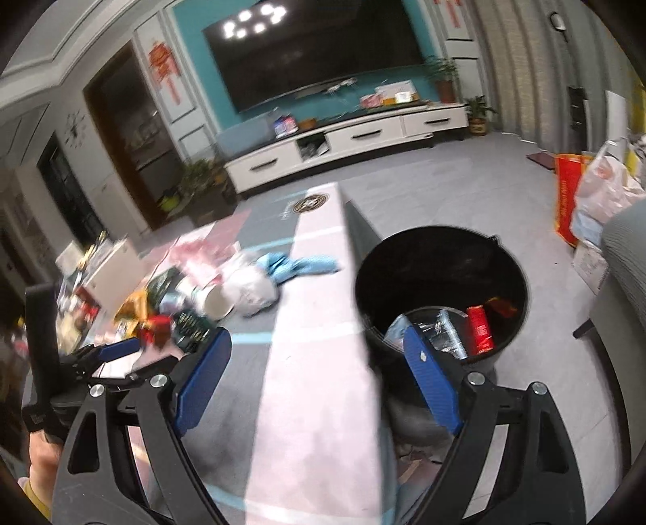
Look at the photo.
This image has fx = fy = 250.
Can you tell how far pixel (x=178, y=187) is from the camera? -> Maybe 311 cm.
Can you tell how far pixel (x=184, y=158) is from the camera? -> Maybe 202 cm.
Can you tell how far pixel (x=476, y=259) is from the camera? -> Maybe 32 cm.
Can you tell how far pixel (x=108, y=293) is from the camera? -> Maybe 48 cm.
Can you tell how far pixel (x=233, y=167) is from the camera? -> Maybe 182 cm.
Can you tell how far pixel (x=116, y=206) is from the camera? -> Maybe 226 cm.
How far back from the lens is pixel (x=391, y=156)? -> Around 179 cm.
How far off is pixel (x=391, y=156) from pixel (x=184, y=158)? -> About 191 cm, straight-line.
